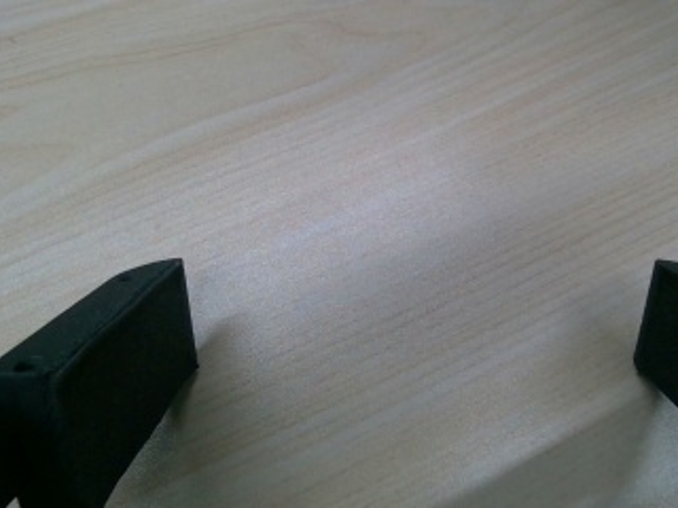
From this vantage point, how far off is pixel x=384, y=360?
12 cm

From this vantage point, how far off is pixel x=666, y=191?
14 cm

From this vantage point, how far off is pixel x=638, y=428?
11 cm

From this vantage point, how far off is pixel x=87, y=157?
15 cm

From this vantage point, how far off is pixel x=386, y=377?
12 cm

From this vantage point, how far off is pixel x=365, y=363?
12 cm

Camera-to-pixel x=467, y=185 range?
14 cm

